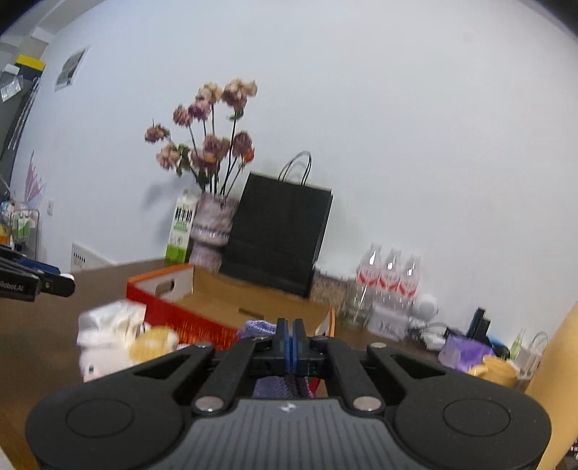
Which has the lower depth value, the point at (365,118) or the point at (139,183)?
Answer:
point at (365,118)
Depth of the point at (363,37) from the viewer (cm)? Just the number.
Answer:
71.0
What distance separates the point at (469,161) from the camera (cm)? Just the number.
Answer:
68.4
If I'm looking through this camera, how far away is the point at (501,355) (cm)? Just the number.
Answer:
62.5
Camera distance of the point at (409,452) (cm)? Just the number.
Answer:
3.8
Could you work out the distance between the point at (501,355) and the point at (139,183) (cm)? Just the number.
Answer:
149.6
